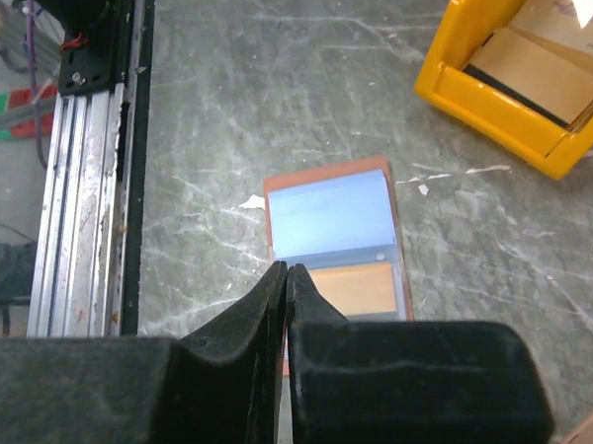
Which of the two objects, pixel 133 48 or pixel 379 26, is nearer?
pixel 379 26

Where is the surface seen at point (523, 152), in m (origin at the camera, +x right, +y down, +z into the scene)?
(0.152, -0.047, 0.255)

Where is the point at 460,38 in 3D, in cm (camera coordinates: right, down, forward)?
(11.3, -12.7, 26.5)

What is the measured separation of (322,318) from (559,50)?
307mm

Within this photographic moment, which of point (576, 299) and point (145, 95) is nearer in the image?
point (576, 299)

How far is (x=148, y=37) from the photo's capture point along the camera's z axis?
0.426 m

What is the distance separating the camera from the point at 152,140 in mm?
389

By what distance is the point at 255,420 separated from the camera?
61mm

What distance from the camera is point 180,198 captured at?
36.2 cm

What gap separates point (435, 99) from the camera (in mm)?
282

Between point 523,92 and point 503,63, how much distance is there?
28 mm

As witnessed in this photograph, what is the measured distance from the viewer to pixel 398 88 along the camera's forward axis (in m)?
0.325

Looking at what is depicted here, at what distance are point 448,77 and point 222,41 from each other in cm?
23.3

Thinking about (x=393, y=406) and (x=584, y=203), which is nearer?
(x=393, y=406)

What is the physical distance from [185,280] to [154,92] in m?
0.203

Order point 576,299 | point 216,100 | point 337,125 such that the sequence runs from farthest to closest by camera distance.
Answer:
1. point 216,100
2. point 337,125
3. point 576,299

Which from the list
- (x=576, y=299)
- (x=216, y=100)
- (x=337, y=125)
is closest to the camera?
(x=576, y=299)

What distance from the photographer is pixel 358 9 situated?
0.355 metres

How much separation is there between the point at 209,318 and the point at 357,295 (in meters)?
0.127

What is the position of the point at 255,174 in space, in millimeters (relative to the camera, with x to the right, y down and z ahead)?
(-36, -42, 345)

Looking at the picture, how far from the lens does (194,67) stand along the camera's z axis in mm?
396

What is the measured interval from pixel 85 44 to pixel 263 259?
0.328 meters

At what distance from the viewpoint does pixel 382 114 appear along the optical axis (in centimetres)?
32.3
